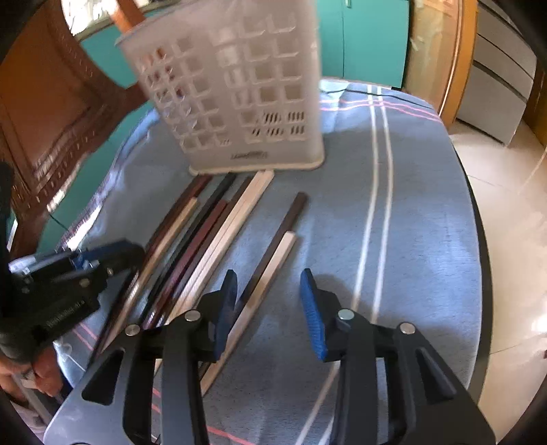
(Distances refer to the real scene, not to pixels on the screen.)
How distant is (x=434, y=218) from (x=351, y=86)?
0.678 ft

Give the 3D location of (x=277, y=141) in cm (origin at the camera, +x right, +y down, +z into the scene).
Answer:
(0.5, -6.5, 16.1)

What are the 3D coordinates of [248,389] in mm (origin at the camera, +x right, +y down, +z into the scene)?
(-13, 99, 95)

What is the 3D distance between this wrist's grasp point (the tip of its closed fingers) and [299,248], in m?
0.03

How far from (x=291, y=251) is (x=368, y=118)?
0.554 ft

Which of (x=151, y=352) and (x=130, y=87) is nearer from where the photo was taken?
(x=151, y=352)

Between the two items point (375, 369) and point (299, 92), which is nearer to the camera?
point (375, 369)

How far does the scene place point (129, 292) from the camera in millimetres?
140

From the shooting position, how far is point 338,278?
124 mm

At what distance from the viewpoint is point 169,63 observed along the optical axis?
0.332 ft

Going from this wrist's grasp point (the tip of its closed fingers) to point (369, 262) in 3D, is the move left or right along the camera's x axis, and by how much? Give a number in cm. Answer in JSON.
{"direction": "right", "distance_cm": 6.3}

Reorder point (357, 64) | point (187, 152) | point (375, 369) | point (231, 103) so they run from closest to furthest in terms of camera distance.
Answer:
point (375, 369)
point (231, 103)
point (187, 152)
point (357, 64)

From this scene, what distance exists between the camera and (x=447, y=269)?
0.336 feet

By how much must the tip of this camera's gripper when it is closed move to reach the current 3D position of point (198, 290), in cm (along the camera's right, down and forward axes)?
(-5.1, 1.0, 0.5)

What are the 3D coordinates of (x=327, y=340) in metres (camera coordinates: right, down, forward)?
(0.021, 0.044, 0.068)

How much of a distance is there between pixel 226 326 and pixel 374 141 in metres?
0.19

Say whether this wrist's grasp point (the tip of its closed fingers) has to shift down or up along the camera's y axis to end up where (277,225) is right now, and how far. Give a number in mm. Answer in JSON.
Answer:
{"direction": "up", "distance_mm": 34}

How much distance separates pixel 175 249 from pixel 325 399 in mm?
152

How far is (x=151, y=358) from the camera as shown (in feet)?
0.20

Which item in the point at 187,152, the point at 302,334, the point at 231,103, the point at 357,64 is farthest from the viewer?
the point at 357,64

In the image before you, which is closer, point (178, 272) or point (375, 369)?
point (375, 369)

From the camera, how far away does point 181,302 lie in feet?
0.43

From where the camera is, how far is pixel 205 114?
143mm

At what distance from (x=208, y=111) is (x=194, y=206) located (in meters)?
0.08

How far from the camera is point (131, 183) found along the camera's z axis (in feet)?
0.67

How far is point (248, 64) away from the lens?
106 millimetres

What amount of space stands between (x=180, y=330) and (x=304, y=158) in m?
0.15
